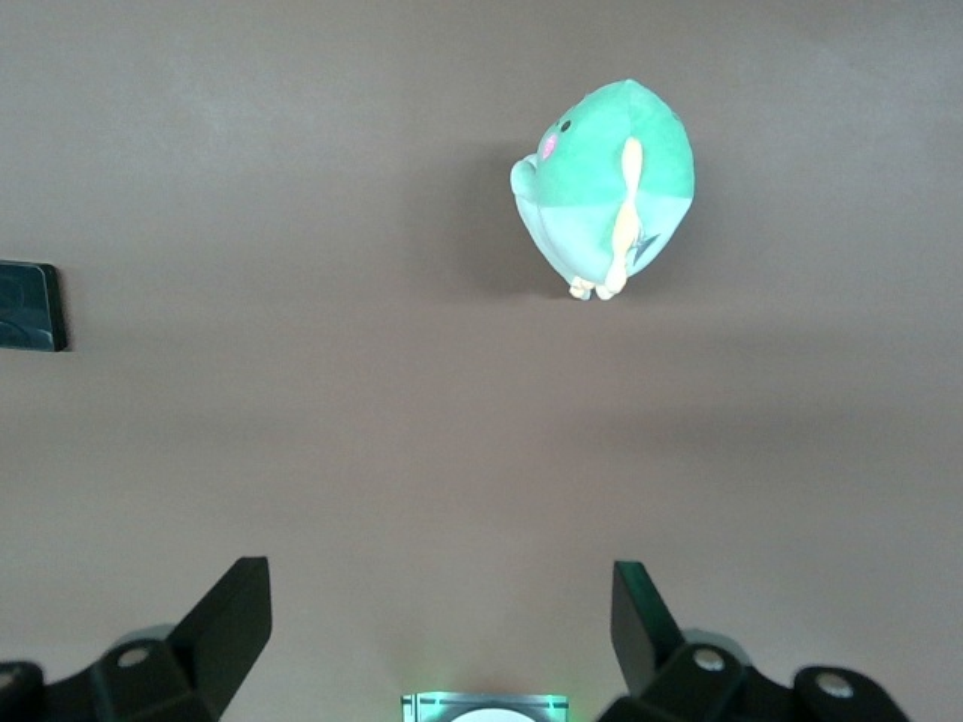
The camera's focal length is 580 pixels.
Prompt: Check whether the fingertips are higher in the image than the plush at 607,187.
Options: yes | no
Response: no

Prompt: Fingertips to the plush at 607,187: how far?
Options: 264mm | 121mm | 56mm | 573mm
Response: 264mm

